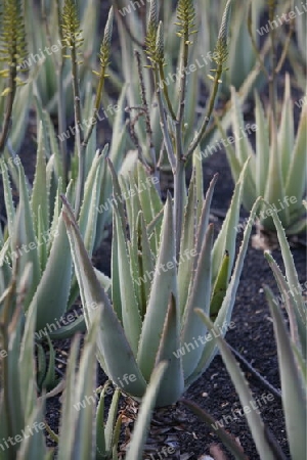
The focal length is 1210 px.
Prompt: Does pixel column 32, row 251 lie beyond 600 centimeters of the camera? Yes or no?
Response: no

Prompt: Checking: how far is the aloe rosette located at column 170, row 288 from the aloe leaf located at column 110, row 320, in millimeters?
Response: 158 millimeters

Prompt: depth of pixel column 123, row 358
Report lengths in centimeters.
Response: 280.5 centimeters

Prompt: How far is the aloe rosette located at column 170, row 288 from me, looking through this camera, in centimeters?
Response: 278.7 centimeters

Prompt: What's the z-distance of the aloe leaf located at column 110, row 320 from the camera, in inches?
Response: 108.5 inches

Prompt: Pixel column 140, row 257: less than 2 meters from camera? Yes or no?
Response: no

